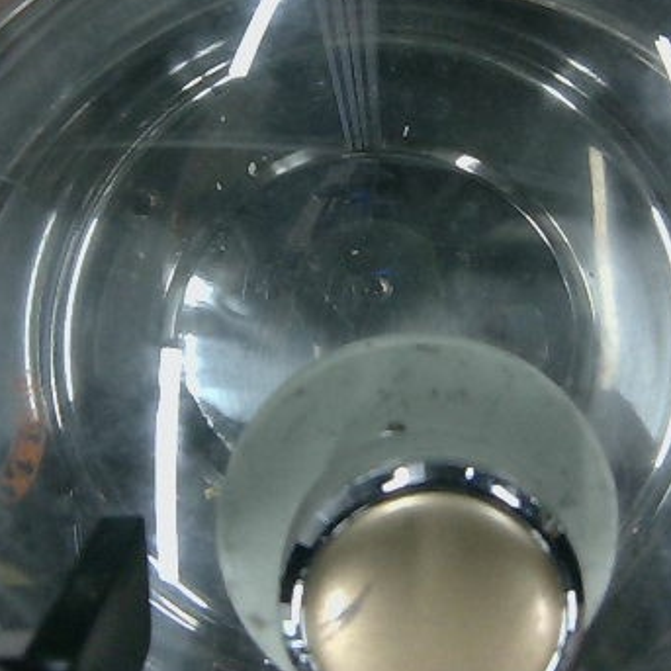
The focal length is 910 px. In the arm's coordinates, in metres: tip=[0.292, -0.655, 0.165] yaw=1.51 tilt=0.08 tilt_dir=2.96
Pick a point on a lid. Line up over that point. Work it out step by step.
Lid: pixel (227, 229)
Spot straight below the gripper: (409, 532)
Error right in the picture ~ -0.044 m
Error up in the picture ~ 0.048 m
Picture right, in the arm's axes = (cos(yaw), sin(yaw)) = (cos(1.51), sin(1.51)) = (0.061, 0.998)
Picture up, in the arm's axes = (-sin(yaw), cos(yaw)) = (-0.998, 0.061)
Move = error right * picture right + error up * picture up = -0.044 * (0.061, 0.998) + 0.048 * (-0.998, 0.061) = (-0.051, -0.041) m
New position = tip + move = (0.292, -0.655) + (-0.051, -0.041) = (0.241, -0.696) m
Distance to move = sqrt((-0.051)**2 + (-0.041)**2) = 0.065 m
Lined up already (within 0.02 m)? 0.065 >= 0.02, so no
